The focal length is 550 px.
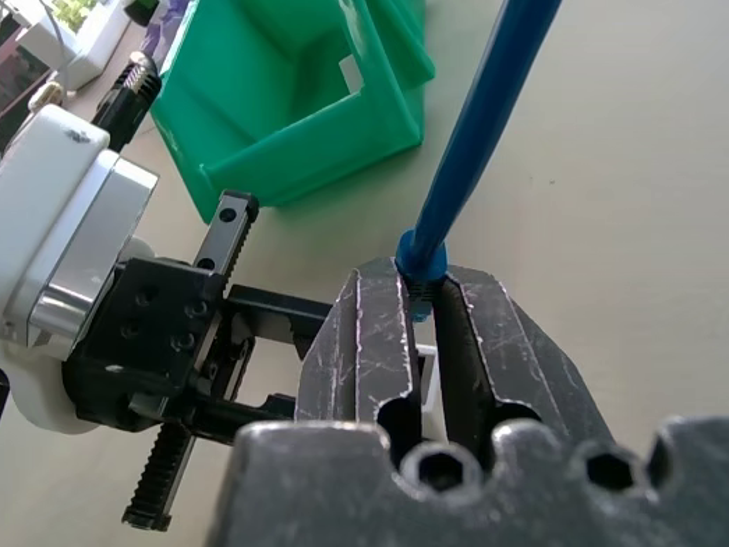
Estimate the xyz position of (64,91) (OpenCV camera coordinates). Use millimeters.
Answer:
(-394, -240, 720)

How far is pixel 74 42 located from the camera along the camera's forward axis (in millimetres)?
678

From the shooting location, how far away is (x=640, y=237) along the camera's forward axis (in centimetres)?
17.0

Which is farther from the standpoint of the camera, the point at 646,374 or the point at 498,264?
the point at 498,264

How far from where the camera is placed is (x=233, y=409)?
0.523 ft

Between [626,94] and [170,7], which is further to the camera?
[170,7]

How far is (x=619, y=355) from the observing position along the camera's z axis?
0.157 meters

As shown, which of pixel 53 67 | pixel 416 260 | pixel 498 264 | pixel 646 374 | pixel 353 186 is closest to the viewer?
pixel 416 260

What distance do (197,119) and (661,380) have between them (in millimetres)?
243

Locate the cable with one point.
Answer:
(496, 102)

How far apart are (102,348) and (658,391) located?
5.76 inches

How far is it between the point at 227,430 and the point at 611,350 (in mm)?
114

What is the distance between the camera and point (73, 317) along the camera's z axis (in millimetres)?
113

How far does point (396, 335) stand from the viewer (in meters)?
0.073

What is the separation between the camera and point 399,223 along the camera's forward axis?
241 millimetres

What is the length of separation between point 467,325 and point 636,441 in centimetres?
9.5

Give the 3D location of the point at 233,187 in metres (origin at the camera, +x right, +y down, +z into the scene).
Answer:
(-0.066, -0.043, 0.276)

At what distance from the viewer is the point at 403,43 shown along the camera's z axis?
9.65 inches
